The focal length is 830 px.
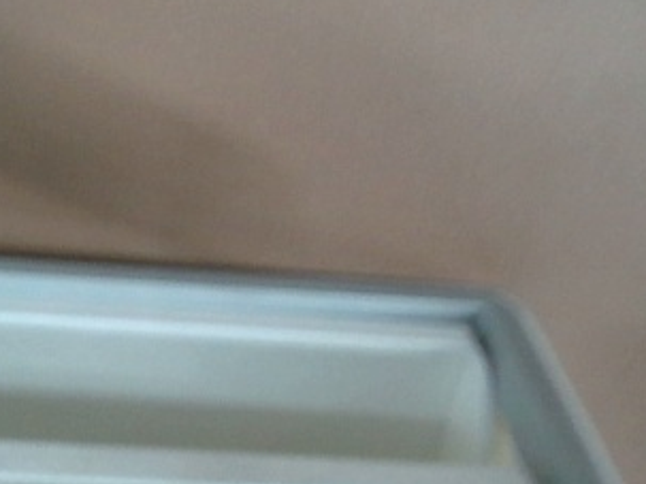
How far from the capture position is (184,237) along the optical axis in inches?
10.85

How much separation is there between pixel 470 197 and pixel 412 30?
2.32 inches

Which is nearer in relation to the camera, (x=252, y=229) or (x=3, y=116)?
(x=3, y=116)

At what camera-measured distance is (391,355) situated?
0.27 metres

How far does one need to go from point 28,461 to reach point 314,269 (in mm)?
118

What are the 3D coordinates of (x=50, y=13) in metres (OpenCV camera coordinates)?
(-0.079, -0.066, 0.236)

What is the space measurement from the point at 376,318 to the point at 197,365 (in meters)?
0.06

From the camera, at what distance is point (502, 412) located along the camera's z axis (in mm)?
256

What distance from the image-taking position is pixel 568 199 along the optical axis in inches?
10.84

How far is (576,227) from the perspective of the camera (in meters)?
0.28

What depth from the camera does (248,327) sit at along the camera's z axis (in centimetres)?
26.5

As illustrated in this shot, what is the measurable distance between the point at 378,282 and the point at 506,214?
0.05 meters

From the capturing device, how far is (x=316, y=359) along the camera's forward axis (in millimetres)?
272

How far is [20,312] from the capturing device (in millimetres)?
256

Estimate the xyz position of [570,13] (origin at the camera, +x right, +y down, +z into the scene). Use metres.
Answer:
(0.070, -0.065, 0.246)

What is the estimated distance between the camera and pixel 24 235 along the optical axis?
0.892 ft

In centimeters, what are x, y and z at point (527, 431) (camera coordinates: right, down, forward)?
(5.8, 5.5, 24.1)

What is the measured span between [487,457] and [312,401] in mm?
60

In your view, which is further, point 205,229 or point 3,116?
point 205,229

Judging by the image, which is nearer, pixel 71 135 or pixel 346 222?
pixel 71 135

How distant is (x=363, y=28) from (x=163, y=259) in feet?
0.33
